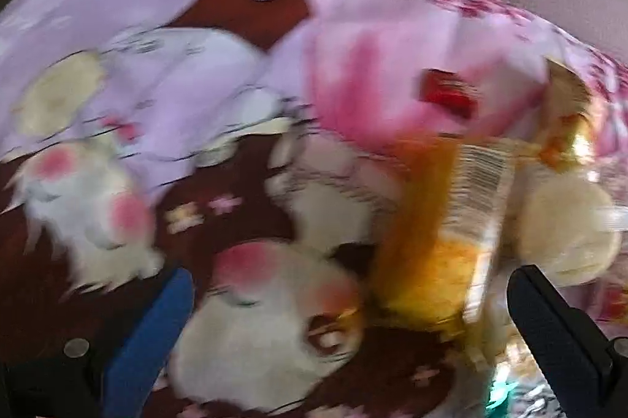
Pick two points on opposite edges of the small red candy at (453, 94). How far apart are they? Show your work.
True span ≈ 3.9 cm
Opposite edges: (421, 79), (478, 106)
Apparent span = √((478 − 421)² + (106 − 79)²) = 63 px
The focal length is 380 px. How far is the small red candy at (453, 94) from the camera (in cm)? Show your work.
Depth = focal length × true span / apparent span = 380 × 3.9 / 63 = 23.5 cm
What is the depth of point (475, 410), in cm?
14.1
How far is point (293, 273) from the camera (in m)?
0.164
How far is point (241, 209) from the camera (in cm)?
17.2
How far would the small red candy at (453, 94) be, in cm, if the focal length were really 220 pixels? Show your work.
Depth = focal length × true span / apparent span = 220 × 3.9 / 63 = 13.6 cm
